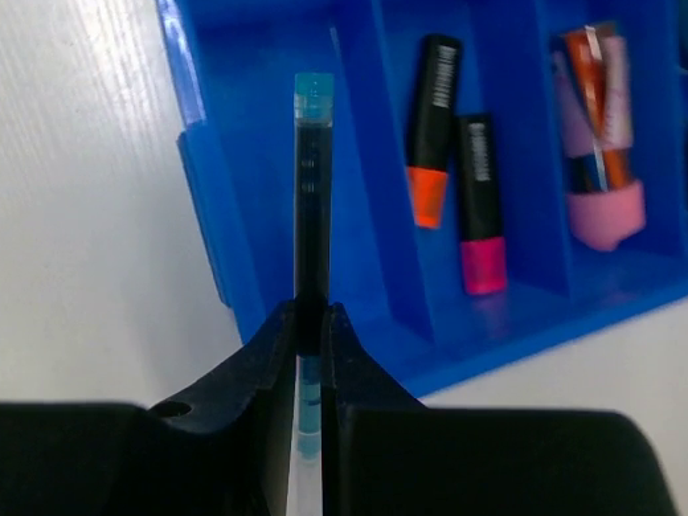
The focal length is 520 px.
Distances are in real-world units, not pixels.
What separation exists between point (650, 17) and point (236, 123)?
229mm

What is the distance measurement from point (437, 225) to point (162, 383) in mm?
176

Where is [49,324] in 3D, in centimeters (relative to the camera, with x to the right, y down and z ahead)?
(-15.0, 3.4, 25.9)

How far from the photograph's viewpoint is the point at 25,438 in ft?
0.108

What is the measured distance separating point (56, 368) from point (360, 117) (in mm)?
205

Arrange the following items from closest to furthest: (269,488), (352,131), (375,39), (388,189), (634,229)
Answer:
(269,488)
(375,39)
(388,189)
(352,131)
(634,229)

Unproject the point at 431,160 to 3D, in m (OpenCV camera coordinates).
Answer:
(0.048, -0.054, 0.288)

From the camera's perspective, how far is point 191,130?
0.187 meters

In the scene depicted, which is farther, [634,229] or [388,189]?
[634,229]

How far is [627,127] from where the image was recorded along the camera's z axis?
29.2cm

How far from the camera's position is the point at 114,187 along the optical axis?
257 millimetres

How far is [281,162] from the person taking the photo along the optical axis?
0.912ft

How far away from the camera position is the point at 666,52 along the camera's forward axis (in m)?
0.275

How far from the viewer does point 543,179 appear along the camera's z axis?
278mm

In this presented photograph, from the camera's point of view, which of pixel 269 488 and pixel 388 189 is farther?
pixel 388 189

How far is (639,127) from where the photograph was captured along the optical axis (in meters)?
0.299

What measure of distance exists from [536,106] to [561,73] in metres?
0.039

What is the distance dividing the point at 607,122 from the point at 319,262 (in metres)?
0.229

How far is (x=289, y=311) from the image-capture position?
13.3 centimetres

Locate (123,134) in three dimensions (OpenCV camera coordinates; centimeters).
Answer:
(-11.0, -6.2, 25.4)

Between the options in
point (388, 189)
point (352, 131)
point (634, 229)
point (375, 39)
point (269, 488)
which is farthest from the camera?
point (634, 229)

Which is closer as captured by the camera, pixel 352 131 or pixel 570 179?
pixel 352 131

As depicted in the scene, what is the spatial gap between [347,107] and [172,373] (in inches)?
6.86
